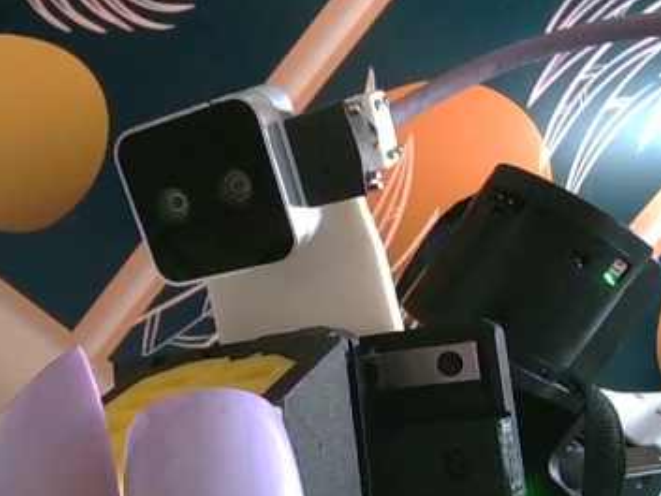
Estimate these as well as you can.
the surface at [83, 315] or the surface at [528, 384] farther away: The surface at [83, 315]
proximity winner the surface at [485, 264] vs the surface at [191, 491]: The surface at [191, 491]
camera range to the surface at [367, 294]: 196 mm
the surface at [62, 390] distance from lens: 92 mm
